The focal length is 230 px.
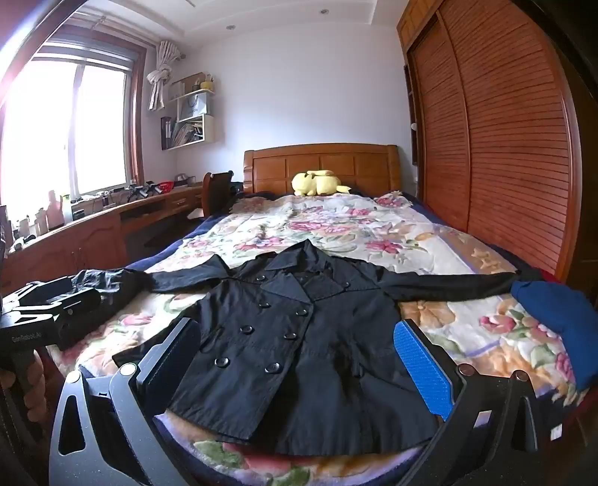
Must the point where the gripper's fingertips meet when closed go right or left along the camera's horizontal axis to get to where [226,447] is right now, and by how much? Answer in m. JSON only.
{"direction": "left", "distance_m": 0.085}

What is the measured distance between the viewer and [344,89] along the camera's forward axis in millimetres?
1663

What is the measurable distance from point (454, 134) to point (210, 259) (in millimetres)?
1320

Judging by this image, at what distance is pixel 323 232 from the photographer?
103.8 centimetres

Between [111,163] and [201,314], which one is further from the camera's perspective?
[111,163]

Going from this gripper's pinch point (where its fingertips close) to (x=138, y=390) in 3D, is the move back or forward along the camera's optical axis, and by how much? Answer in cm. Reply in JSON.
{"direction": "back", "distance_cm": 7.4}

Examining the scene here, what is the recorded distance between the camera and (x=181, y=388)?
0.265 meters

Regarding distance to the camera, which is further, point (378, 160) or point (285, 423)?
point (378, 160)

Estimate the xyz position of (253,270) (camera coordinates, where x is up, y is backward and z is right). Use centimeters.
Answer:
(-4.9, -66.6, -13.1)

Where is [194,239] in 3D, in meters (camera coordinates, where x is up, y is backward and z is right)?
(0.067, -1.076, -0.520)

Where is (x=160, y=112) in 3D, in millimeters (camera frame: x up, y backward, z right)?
(1387, -1673, -1356)

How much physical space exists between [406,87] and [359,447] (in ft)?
7.793

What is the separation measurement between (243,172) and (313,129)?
749mm

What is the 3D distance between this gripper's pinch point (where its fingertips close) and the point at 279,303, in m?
0.402

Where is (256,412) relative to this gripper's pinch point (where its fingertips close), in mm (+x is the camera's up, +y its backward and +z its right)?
(-155, -100, -52)

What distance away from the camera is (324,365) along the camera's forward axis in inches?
12.44

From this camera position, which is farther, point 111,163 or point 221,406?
point 111,163

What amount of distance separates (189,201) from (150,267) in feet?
4.115

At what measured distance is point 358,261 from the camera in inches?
26.79

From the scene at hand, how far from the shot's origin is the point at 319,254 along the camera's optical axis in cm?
74.1

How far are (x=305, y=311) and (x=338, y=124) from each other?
184.8 centimetres

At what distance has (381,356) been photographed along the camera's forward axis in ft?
1.104

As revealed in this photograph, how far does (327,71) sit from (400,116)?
30.43 inches

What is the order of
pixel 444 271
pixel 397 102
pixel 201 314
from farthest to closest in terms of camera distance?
pixel 397 102, pixel 444 271, pixel 201 314

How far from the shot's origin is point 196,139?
72.08 inches

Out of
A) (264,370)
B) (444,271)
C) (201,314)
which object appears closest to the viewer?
(264,370)

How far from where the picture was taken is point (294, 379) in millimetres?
294
